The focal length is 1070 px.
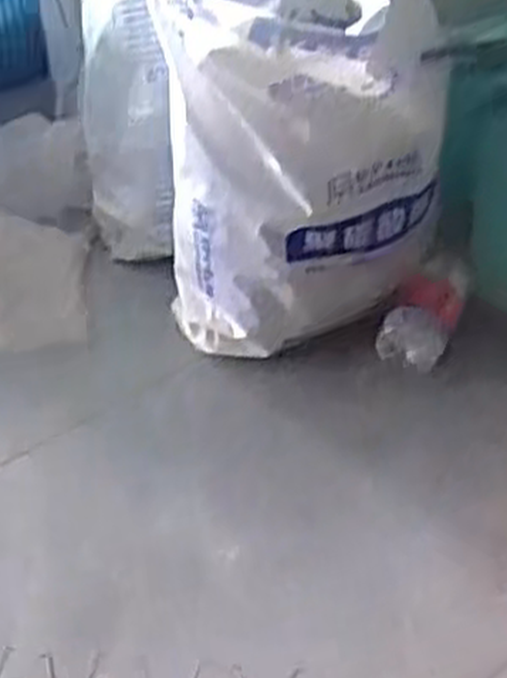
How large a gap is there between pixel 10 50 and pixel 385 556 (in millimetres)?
1279

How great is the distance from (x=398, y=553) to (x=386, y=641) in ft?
0.591

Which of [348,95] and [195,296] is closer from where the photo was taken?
[348,95]

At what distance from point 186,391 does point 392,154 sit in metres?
0.353

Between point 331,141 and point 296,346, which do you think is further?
point 296,346

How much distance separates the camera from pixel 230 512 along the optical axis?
1226mm

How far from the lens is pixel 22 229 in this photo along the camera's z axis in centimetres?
142.2

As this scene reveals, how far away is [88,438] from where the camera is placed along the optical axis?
1.225 meters

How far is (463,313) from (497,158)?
185 millimetres

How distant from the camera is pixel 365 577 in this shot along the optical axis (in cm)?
115.1

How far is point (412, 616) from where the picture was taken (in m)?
1.065

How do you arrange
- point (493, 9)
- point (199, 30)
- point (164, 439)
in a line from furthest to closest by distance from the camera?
point (493, 9) > point (164, 439) > point (199, 30)

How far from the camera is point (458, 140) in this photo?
1.281m

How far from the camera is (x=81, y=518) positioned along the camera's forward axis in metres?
1.166

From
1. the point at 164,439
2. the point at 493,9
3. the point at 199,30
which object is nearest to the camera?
the point at 199,30

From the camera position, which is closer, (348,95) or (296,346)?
(348,95)

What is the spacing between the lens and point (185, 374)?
127.4cm

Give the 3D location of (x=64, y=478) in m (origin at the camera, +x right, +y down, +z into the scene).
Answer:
(-0.212, 0.156, 1.186)

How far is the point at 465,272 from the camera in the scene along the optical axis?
52.75 inches

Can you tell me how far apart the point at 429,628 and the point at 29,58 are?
4.650ft

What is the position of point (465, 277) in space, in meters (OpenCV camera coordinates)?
(0.256, -0.072, 1.341)

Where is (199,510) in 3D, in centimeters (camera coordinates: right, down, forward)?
(-6.2, 19.8, 122.3)

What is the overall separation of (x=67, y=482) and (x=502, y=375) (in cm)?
54.3
